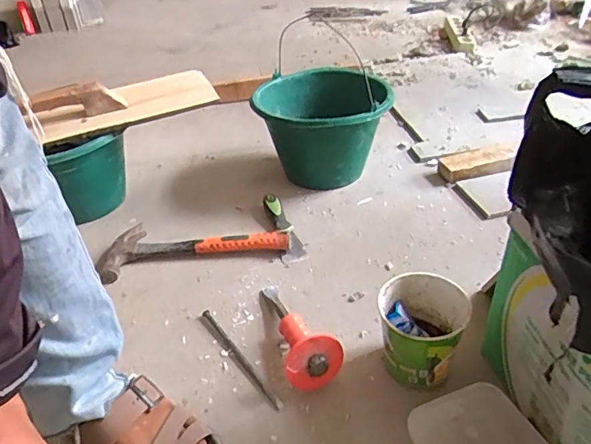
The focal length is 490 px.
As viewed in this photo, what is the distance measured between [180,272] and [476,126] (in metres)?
0.861

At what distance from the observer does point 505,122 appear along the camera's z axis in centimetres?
116.8

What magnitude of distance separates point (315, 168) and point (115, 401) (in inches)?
22.89

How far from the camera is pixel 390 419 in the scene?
0.605 metres

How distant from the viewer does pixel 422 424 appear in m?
0.532

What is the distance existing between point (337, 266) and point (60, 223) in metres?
0.486

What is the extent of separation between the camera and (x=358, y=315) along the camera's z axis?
739mm

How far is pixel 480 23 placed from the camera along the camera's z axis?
2167 mm

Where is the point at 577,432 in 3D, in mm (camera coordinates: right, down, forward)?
(274, 205, 477)

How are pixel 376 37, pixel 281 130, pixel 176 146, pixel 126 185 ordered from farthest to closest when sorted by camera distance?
1. pixel 376 37
2. pixel 176 146
3. pixel 126 185
4. pixel 281 130

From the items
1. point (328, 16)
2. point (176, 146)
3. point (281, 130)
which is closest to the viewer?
point (281, 130)

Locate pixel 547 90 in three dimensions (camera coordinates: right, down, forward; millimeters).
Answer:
(218, -114, 425)

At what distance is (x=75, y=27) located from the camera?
2.319 m

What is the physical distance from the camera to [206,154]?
47.40 inches

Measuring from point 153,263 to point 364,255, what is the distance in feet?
1.193

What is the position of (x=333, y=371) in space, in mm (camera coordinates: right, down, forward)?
(48, 189, 622)

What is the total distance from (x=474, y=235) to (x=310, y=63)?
1071mm

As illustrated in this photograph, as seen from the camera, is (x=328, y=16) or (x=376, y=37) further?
(x=328, y=16)

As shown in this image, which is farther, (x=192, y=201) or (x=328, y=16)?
(x=328, y=16)

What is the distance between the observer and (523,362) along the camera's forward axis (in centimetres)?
56.0

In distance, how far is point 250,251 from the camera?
2.789ft

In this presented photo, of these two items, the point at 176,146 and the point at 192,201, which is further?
the point at 176,146

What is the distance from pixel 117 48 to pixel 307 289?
6.374 feet
